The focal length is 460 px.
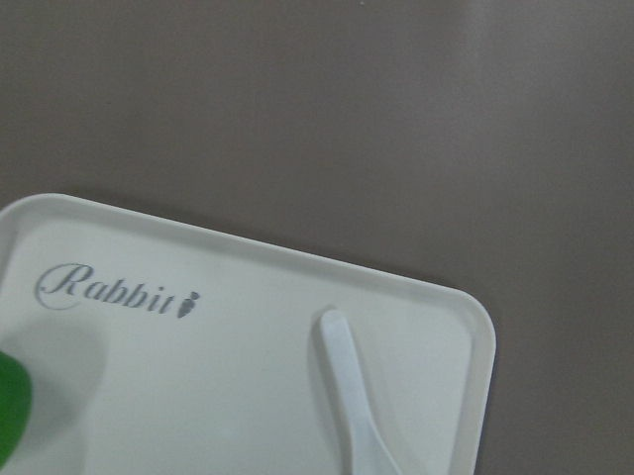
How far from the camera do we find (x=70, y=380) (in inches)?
9.98

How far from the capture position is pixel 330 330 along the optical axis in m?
0.286

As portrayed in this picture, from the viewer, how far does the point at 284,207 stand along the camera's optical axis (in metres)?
0.290

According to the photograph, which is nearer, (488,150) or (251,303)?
(251,303)

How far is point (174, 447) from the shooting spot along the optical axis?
262 millimetres

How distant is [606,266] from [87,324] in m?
0.351

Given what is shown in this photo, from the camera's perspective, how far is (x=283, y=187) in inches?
11.45

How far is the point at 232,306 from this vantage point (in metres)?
0.277

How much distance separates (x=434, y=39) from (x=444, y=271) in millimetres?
163

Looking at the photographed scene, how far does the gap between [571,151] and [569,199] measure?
0.036 meters

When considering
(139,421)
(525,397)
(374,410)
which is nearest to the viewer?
(139,421)

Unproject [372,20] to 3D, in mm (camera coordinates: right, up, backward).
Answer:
(38, 150, -315)

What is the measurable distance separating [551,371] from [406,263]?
129mm

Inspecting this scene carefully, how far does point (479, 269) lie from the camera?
31.5 cm

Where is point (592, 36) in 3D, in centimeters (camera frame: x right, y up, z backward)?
(21.2, 15.8, -35.3)

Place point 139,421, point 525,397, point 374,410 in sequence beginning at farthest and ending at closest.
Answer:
point 525,397
point 374,410
point 139,421

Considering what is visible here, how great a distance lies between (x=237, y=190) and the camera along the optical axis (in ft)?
0.933

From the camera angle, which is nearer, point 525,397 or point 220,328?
point 220,328

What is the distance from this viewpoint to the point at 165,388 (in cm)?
26.5

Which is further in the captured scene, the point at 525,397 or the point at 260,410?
the point at 525,397

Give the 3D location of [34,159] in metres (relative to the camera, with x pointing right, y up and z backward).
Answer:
(-0.161, 0.046, -0.261)

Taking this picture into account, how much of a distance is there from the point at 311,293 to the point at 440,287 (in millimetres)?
86

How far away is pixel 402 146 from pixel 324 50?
82 millimetres
